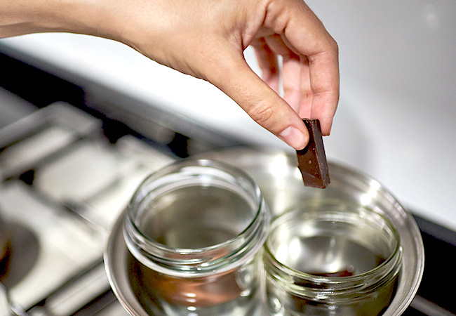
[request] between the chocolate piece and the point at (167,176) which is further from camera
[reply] point at (167,176)
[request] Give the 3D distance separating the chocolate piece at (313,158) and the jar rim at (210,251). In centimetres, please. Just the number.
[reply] 7.2
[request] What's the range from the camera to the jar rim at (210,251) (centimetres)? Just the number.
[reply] 38.3
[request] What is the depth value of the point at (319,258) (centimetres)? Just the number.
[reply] 40.8
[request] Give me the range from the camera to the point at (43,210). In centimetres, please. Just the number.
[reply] 54.9
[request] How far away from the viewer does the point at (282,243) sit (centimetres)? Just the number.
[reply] 41.1
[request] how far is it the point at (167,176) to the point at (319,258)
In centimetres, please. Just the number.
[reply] 10.5
